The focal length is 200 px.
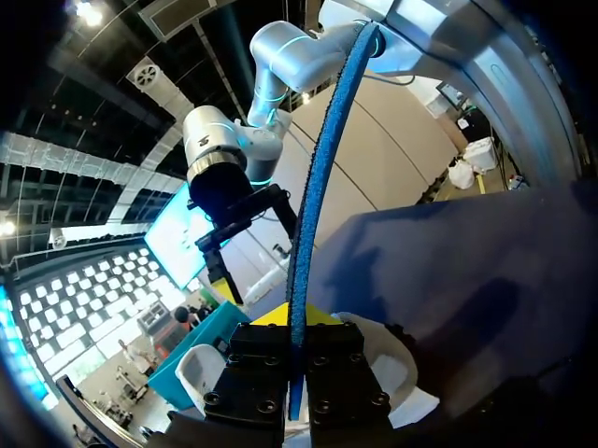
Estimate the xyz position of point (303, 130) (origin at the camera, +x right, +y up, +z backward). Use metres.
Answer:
(0.064, 1.108, -2.030)

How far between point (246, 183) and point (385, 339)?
20.9cm

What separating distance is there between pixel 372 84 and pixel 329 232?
6.727ft

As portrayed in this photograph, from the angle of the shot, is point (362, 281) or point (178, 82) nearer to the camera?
point (362, 281)

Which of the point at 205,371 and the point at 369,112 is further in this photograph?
the point at 369,112

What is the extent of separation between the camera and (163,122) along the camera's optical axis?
3.518 m

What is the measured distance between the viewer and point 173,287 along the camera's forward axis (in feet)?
17.596

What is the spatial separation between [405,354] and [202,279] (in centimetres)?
220.2

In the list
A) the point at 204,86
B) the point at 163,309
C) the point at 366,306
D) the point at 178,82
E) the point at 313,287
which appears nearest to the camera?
the point at 366,306

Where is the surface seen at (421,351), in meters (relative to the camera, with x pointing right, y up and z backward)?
(0.130, -0.128, -0.146)

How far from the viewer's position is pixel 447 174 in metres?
2.031

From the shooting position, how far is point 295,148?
81.91 inches

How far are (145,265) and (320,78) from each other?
721.9cm

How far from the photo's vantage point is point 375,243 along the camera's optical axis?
493mm

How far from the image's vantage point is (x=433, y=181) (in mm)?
2105

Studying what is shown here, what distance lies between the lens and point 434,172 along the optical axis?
208.6cm

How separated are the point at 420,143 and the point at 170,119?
5288 mm

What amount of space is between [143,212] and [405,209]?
7.051m

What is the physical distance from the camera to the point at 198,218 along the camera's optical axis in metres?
1.507

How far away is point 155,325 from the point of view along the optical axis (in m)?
2.174

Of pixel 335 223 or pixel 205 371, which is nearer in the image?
pixel 205 371

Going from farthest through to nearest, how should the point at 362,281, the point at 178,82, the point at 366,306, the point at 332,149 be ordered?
the point at 178,82, the point at 362,281, the point at 366,306, the point at 332,149

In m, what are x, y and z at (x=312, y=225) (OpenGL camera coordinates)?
(0.005, 0.001, -0.069)
